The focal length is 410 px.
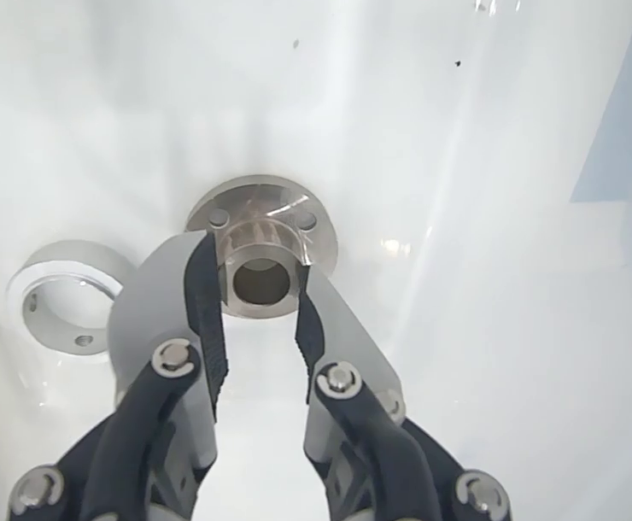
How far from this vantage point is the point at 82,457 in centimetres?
7.2

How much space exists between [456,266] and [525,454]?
0.160 metres

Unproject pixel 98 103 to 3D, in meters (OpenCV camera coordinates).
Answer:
(-0.065, -0.048, 0.116)

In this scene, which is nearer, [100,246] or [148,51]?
[148,51]

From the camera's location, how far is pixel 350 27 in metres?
0.120

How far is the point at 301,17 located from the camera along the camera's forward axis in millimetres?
116

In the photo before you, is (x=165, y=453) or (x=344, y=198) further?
(x=344, y=198)

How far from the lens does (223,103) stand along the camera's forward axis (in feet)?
0.405

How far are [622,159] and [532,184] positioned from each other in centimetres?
3.3

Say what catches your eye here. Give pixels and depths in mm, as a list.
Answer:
- flanged silver metal gear hub (275,202): 137 mm

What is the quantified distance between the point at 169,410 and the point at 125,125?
0.295ft

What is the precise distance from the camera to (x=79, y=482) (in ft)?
0.221

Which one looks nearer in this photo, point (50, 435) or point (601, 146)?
point (601, 146)

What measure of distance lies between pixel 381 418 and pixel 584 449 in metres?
0.262

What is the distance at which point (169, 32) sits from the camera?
0.365ft

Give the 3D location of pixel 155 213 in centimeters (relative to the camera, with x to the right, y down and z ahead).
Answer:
(-5.5, -1.7, 13.7)

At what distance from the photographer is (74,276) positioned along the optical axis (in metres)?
0.130

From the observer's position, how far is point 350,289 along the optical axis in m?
0.166
